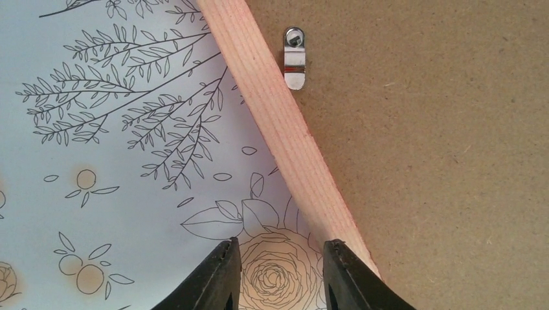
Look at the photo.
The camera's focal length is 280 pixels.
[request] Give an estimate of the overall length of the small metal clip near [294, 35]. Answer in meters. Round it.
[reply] Looks like 0.02 meters.
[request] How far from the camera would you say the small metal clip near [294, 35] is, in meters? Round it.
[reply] Maybe 0.10 meters.
